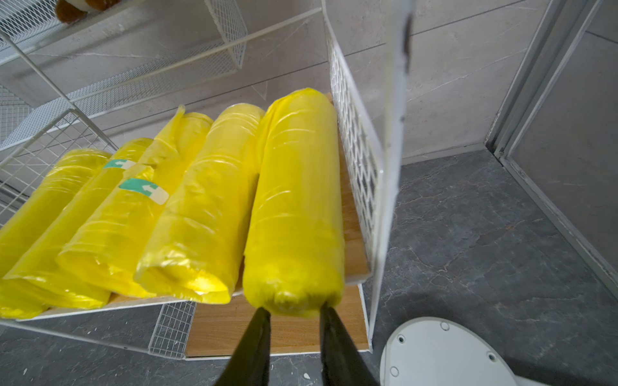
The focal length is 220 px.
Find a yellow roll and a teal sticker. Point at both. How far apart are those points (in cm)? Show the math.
Yellow roll: pixel (293, 278), depth ≈ 8.3 cm
Teal sticker: pixel (138, 185), depth ≈ 13.8 cm
Offset across the image ≈ 10.6 cm
Depth offset = 13.8 - 8.3 = 5.5 cm
Distance = √(offset across the image² + depth offset²) = √(10.6² + 5.5²) = 11.9 cm
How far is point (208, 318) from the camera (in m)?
0.371
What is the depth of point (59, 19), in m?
0.216
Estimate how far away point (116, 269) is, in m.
0.118
